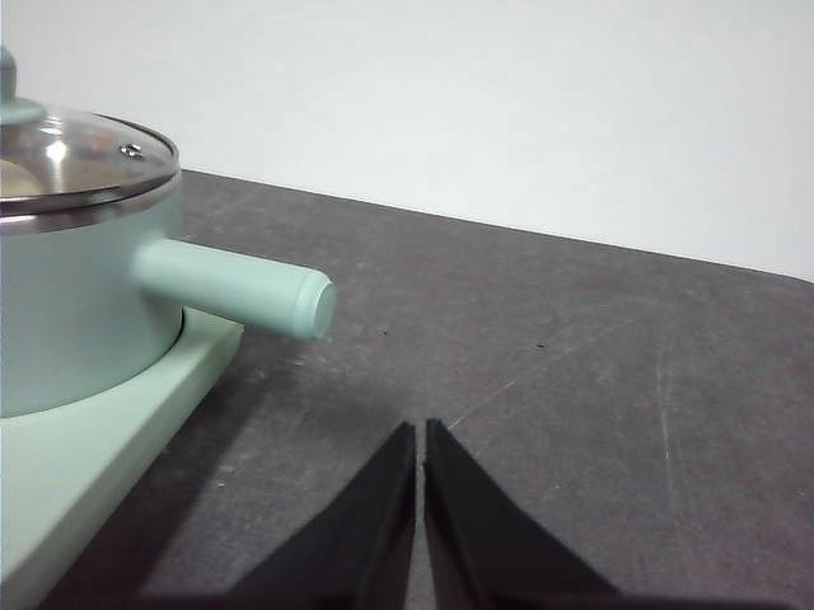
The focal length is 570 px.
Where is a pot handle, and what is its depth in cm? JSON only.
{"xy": [286, 299], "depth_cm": 23.3}
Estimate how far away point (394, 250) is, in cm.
60.2
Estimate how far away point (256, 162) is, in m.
0.73
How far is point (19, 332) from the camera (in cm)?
22.3
